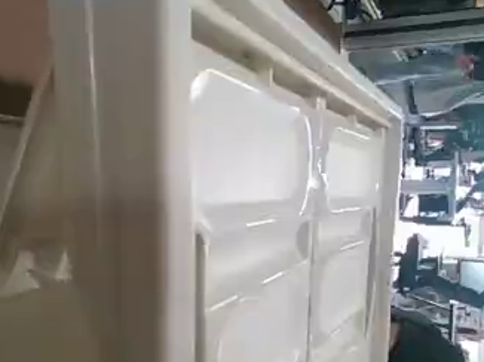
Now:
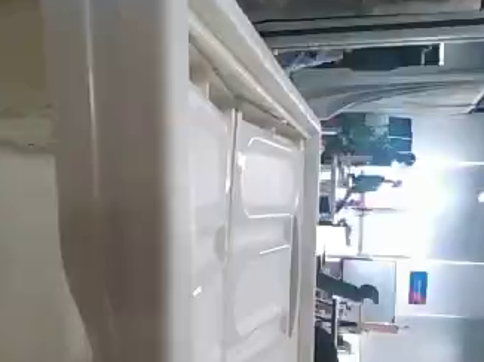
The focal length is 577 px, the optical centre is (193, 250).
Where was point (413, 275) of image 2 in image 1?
out of view
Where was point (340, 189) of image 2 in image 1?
[461, 187]
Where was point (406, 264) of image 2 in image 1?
out of view
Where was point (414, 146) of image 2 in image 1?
out of view
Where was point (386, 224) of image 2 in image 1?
out of view
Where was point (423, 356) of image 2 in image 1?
out of view
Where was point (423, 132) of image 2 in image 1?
out of view
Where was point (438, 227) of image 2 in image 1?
out of view
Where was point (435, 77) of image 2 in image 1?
out of view
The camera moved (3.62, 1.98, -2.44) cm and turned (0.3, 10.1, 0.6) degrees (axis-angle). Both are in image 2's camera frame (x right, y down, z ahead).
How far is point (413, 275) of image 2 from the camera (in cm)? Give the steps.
In image 1: out of view, so can't triangulate
Depth ≈ 604.6 cm
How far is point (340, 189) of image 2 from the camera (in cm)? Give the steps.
In image 1: (461, 187)
Lens distortion: small
With the camera's turn undone = (461, 187) rotated by (-0.3, -10.1, -0.6) degrees = (345, 192)
Disparity in x = 345 − 340 = 5 px, too small to triangulate
Depth ≈ 620.8 cm
